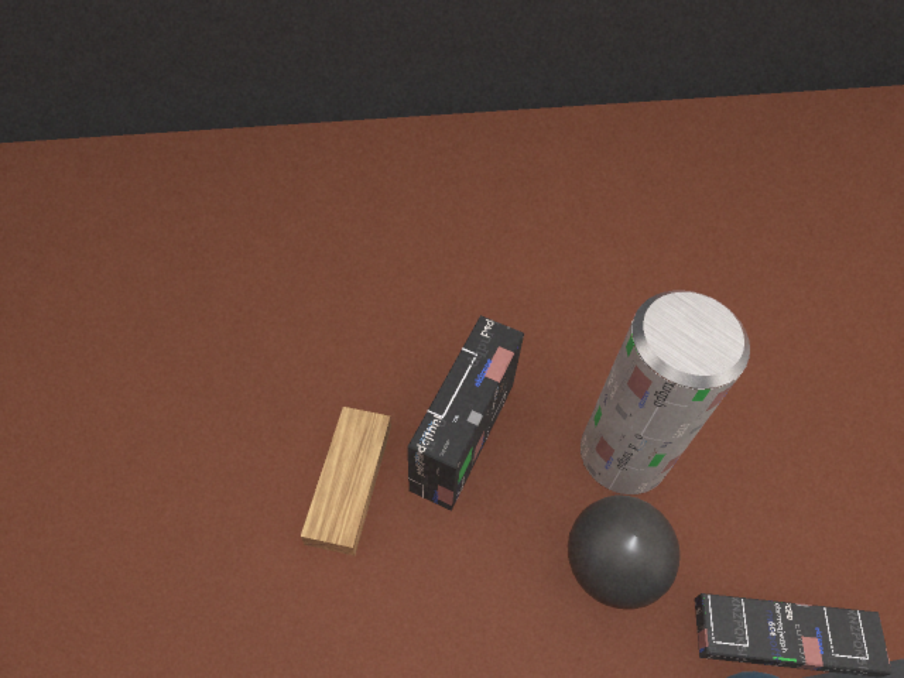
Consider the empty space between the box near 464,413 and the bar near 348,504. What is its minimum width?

2.0 cm

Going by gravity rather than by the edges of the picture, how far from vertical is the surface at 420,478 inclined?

0 degrees

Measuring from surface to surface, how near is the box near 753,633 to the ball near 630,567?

2.0 cm

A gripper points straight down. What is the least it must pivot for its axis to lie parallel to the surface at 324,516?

90 degrees

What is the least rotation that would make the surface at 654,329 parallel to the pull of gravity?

90 degrees

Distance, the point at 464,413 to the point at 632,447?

8.8 cm

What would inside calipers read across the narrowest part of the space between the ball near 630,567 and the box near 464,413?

6.4 cm

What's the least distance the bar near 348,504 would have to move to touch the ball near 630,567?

11.1 cm

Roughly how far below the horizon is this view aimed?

57 degrees

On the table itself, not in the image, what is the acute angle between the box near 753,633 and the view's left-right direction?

5 degrees

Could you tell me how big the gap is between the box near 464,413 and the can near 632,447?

5.1 cm

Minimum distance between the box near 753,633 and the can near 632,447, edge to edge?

6.1 cm

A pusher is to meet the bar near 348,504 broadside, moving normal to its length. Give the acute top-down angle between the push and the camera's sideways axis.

8 degrees

